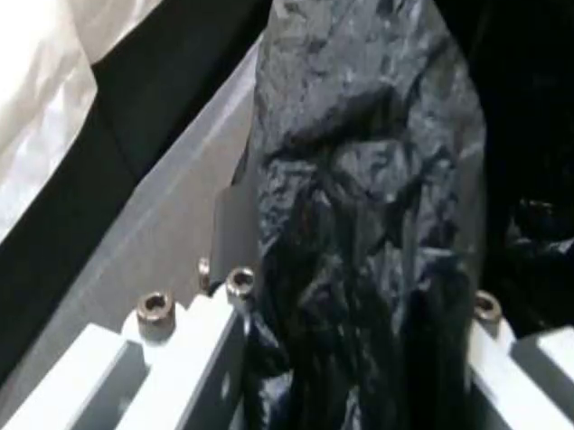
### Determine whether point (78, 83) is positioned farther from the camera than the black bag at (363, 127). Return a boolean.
true

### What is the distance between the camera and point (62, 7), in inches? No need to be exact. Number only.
13

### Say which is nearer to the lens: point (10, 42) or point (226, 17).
point (10, 42)

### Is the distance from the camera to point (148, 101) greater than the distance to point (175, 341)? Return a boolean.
true

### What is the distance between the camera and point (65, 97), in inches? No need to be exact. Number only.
14

